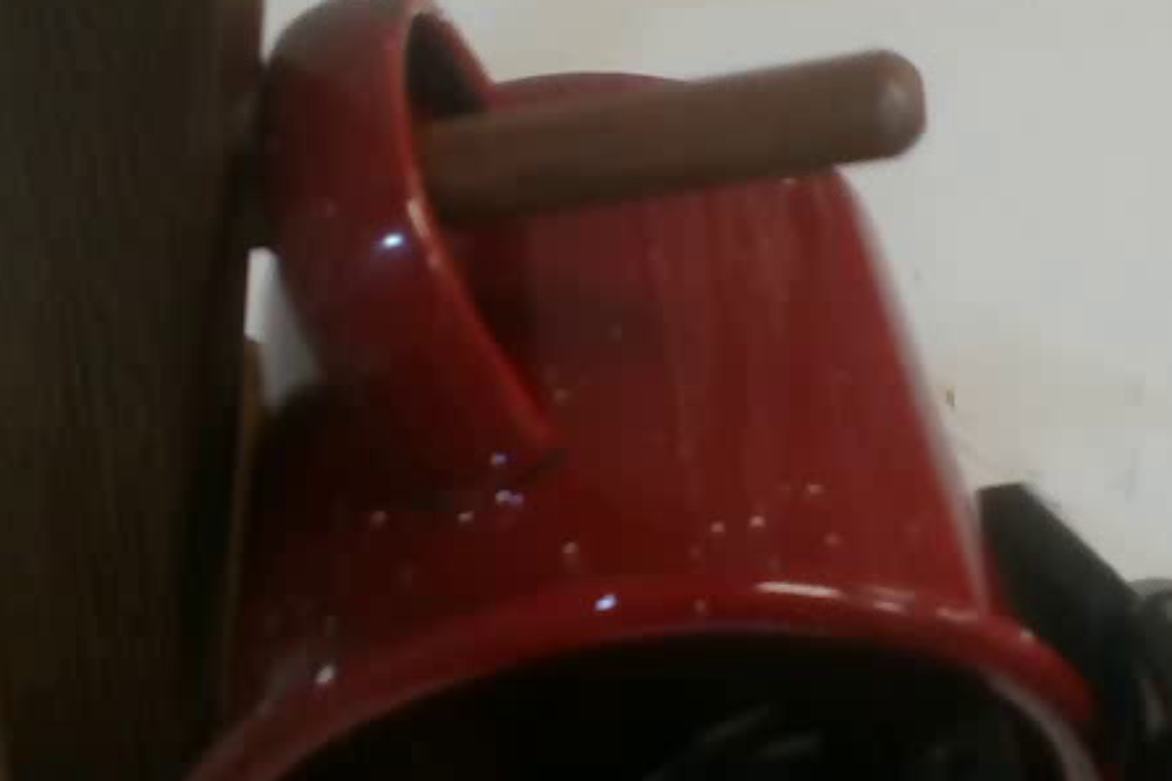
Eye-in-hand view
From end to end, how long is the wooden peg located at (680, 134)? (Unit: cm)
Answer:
Roughly 4.4 centimetres
